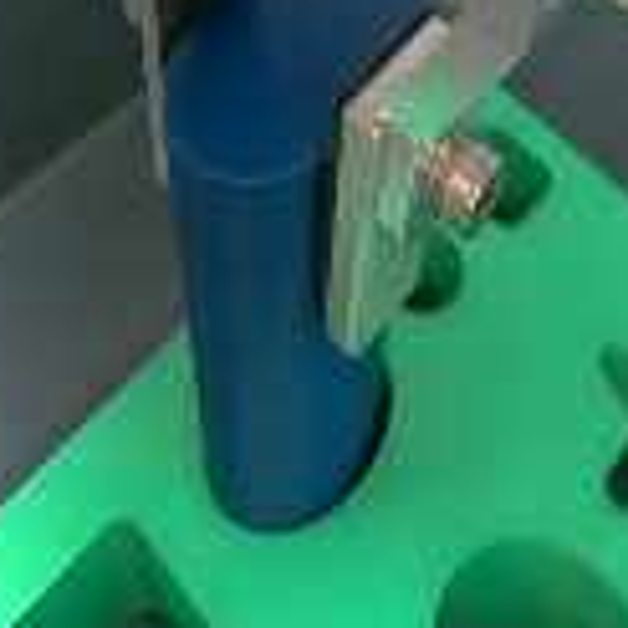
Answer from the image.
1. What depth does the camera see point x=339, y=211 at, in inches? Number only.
4.8
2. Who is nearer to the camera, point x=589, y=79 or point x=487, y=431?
point x=487, y=431
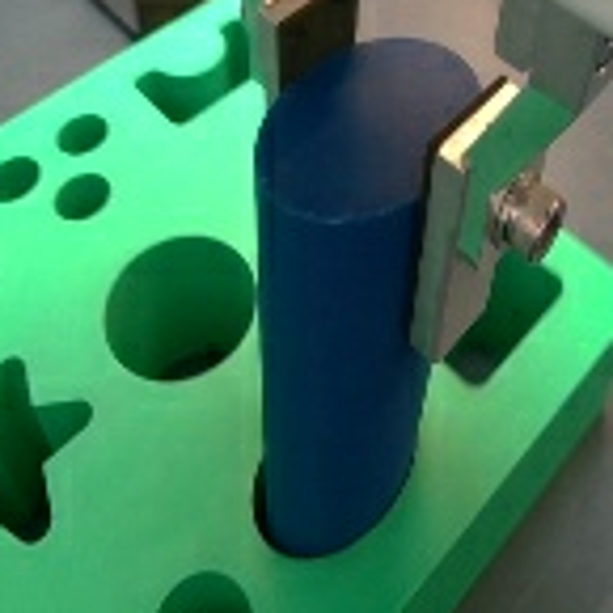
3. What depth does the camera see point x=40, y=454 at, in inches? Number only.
9.6
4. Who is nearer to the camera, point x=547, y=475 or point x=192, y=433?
point x=192, y=433
